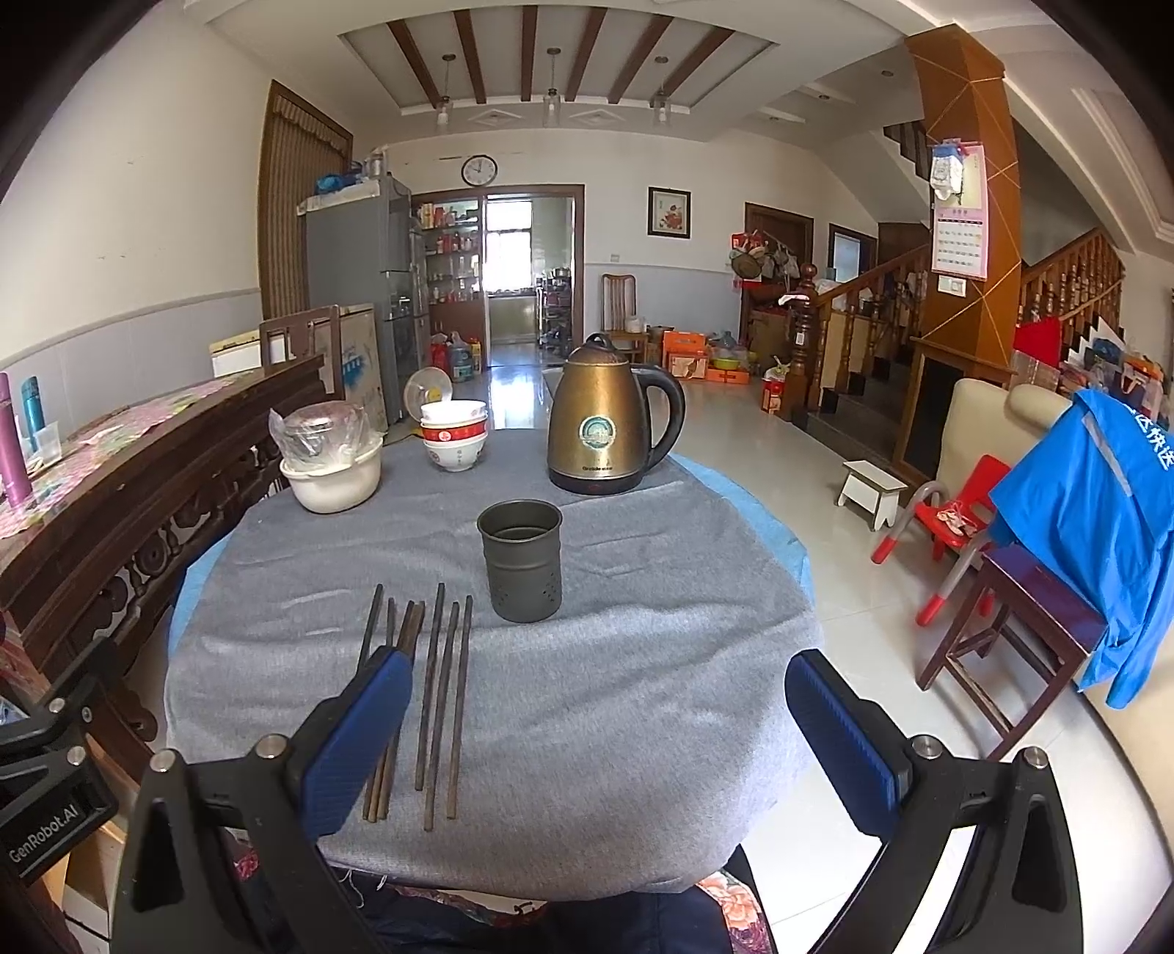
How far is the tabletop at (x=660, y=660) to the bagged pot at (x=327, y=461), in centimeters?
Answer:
53.7 cm
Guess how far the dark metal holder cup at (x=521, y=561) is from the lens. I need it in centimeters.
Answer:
40.5 cm
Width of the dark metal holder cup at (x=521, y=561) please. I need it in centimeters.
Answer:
7.1 cm
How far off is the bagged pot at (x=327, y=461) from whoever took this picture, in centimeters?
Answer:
58.3 cm
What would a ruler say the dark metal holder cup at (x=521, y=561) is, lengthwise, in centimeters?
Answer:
12.5 cm
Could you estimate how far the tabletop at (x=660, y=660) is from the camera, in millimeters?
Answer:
400 mm
